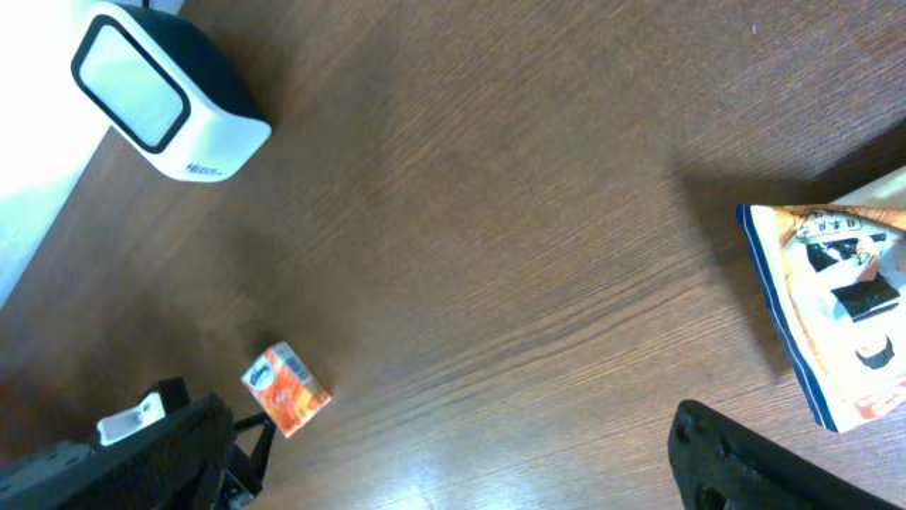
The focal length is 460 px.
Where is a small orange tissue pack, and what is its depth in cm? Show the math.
Pixel: (278, 380)
Edge pixels: (259, 357), (310, 418)
Span in pixels = √((310 − 259)² + (418 − 357)²) = 80 px
Real span ≈ 7.6 cm
Distance = focal length × real span / span in pixels = 460 × 7.6 / 80 = 43.7 cm
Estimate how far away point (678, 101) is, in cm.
26.6
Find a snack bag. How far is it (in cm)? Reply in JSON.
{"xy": [826, 248], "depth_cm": 21.3}
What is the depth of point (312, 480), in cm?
48.6
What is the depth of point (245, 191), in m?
0.43
